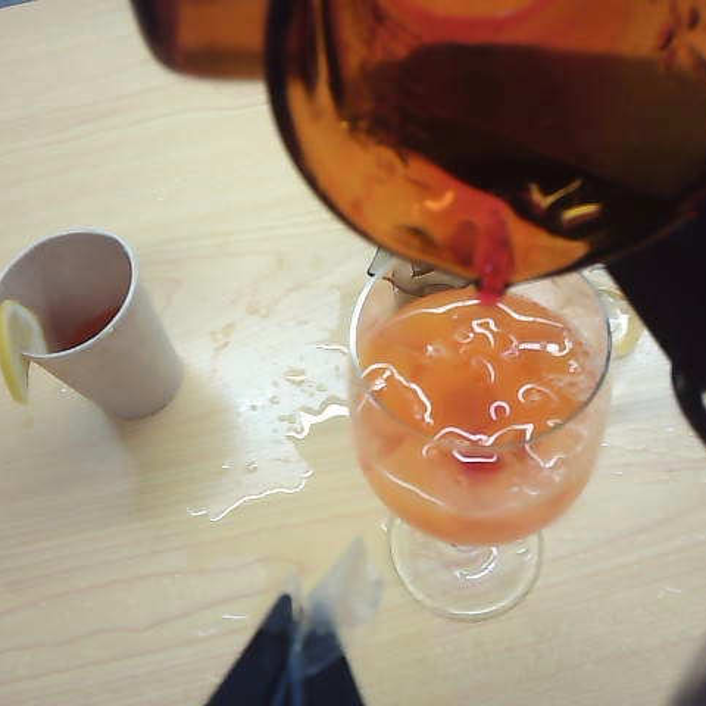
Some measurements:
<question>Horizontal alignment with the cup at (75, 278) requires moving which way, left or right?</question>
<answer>left</answer>
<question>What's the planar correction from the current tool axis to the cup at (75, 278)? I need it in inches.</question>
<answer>5.9 in to the left and 2.4 in down</answer>
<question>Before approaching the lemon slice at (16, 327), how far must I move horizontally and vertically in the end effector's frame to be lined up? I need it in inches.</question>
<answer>5.9 in to the left and 2.3 in down</answer>
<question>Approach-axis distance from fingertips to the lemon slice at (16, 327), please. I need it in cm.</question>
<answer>approx. 20.6 cm</answer>
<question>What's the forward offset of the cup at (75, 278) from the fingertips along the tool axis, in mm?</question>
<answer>approx. 274 mm</answer>
